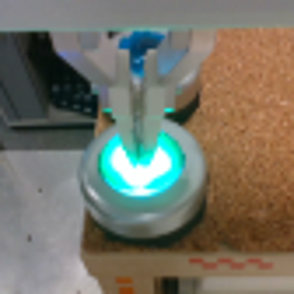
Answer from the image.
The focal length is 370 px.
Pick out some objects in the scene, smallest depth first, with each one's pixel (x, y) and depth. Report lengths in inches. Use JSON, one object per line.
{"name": "round silver push light", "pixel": [152, 197], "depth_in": 7.1}
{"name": "black computer keyboard", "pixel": [68, 89], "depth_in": 71.0}

